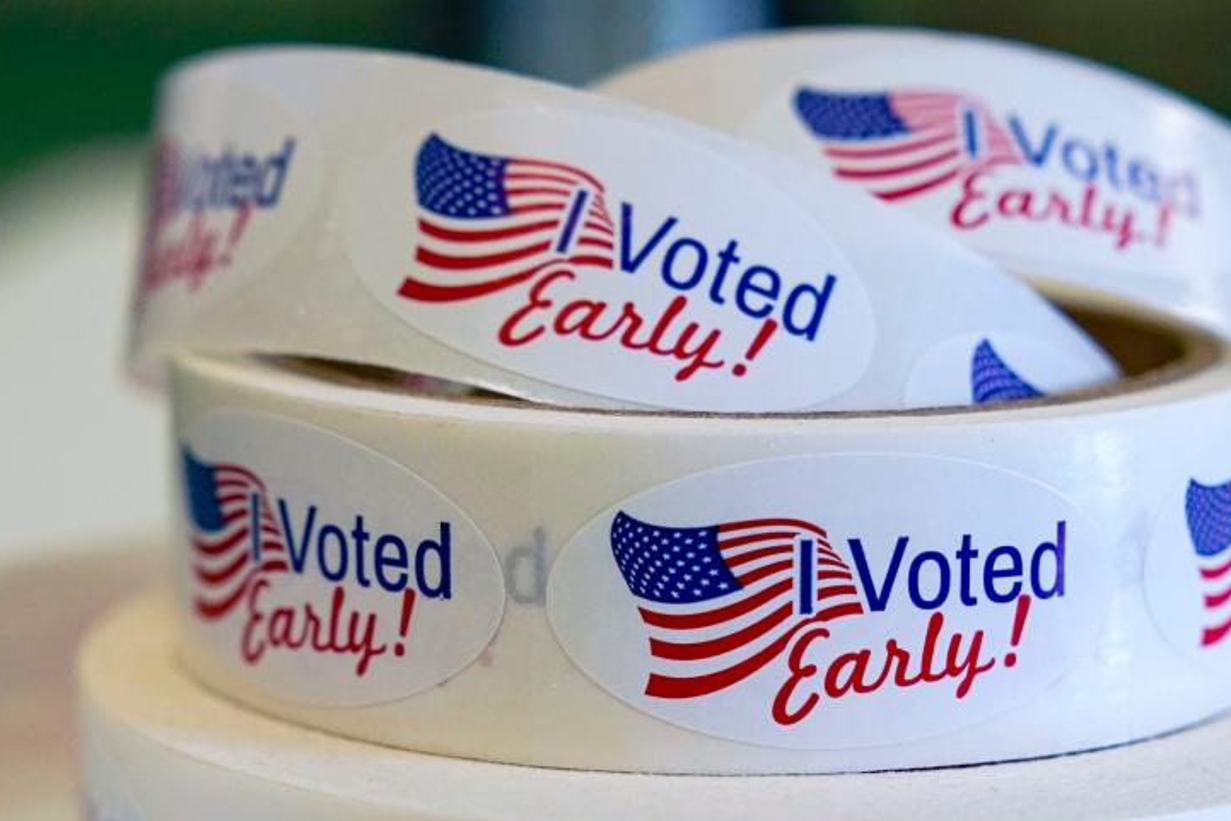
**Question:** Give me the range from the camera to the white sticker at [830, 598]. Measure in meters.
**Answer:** 0.311

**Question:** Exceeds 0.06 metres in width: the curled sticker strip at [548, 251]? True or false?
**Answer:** false

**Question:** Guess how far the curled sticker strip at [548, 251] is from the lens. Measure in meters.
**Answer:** 0.318

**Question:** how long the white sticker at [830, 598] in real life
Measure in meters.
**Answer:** 0.050

